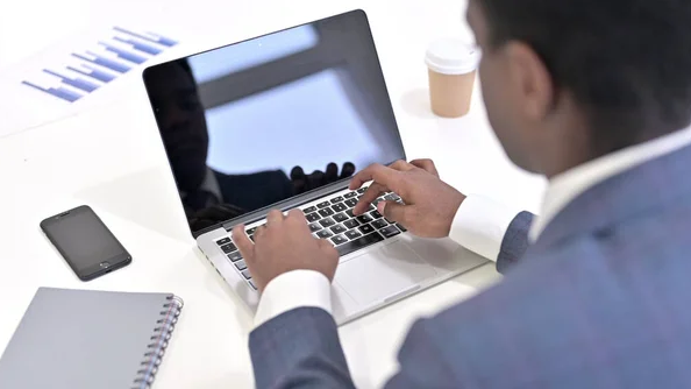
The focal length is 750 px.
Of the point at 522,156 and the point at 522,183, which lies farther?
the point at 522,183

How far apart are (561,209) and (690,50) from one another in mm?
127

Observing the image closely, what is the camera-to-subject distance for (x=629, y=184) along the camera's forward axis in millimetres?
467

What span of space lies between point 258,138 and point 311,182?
8 cm

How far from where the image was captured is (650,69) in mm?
472

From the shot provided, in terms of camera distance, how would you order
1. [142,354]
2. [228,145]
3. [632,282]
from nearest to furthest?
[632,282], [142,354], [228,145]

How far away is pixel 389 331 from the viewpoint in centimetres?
76

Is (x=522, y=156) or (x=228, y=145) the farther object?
(x=228, y=145)

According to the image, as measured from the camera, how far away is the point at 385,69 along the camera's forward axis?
1238mm

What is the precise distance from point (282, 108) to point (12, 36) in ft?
2.55

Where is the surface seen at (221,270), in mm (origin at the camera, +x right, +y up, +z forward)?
(-135, -83, 820)

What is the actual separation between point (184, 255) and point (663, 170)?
563mm

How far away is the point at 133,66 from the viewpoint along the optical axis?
125cm

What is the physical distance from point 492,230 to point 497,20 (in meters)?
0.34

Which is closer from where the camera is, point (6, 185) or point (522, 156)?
point (522, 156)

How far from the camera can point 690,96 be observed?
19.5 inches

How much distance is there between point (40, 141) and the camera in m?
1.07

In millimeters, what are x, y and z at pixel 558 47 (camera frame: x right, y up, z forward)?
(139, 96, 490)

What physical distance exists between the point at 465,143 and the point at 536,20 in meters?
0.57

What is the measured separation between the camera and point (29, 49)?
1343mm

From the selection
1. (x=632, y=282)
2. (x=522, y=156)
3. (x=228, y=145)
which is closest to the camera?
(x=632, y=282)

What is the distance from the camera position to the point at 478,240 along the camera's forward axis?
0.82 meters

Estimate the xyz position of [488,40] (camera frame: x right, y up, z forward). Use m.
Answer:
(0.10, 0.11, 0.55)
